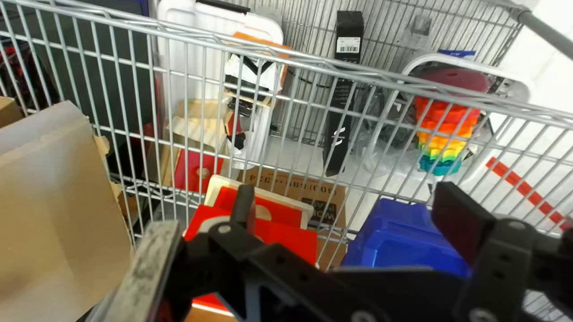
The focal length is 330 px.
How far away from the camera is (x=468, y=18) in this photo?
0.842 m

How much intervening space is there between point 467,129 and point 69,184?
0.790m

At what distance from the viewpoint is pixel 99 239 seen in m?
0.510

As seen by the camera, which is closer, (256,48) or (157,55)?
(256,48)

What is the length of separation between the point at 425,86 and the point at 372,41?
0.623 metres

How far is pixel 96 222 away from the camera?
0.493 metres

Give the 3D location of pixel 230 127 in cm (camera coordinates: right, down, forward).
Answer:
(-14.0, -8.5, 83.2)

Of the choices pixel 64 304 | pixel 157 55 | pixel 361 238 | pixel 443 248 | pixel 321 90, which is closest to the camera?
pixel 443 248

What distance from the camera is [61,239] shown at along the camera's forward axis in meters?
0.452

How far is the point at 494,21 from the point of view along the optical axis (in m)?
0.838

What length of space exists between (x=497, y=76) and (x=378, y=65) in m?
0.294

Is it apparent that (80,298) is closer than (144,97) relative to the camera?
Yes

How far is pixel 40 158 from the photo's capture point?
385 mm

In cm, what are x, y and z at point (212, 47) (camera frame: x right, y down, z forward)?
(-7.5, -11.7, 33.8)

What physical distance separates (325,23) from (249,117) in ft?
1.131

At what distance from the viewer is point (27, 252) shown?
0.415m

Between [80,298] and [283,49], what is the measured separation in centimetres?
50.1

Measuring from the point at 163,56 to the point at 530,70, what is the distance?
1.044m

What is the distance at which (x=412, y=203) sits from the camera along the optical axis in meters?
0.445

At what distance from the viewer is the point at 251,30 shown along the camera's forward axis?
73.6 cm

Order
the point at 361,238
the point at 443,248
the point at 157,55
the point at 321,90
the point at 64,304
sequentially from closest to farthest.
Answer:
the point at 443,248
the point at 361,238
the point at 64,304
the point at 157,55
the point at 321,90

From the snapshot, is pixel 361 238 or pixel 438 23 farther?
pixel 438 23

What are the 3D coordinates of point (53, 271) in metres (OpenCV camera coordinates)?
(-0.325, 0.156, 0.461)
